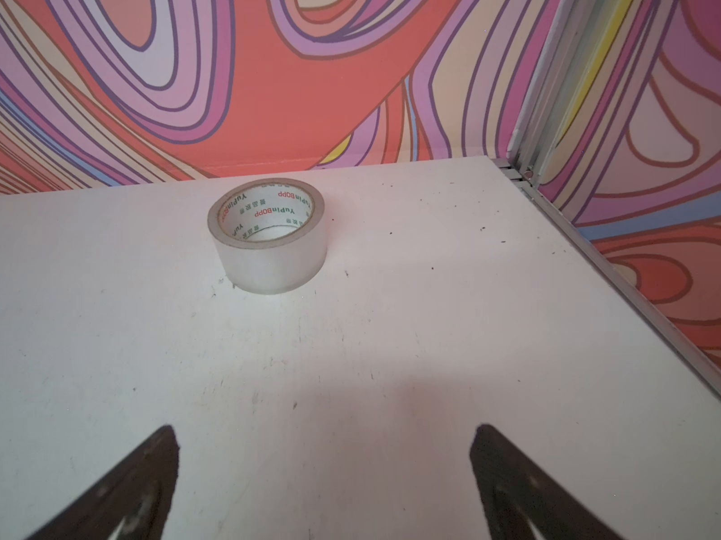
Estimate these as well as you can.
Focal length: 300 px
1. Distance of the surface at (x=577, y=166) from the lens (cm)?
Approx. 36.6 centimeters.
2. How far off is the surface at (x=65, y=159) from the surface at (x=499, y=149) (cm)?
Approx. 57.9 centimeters.
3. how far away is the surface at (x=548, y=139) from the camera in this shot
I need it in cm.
Approx. 40.2 centimeters.
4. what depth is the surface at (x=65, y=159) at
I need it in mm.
Approx. 354 millimeters.
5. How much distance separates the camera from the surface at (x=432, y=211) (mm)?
Approx. 332 millimeters.
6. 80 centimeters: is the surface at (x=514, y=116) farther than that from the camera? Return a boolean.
False
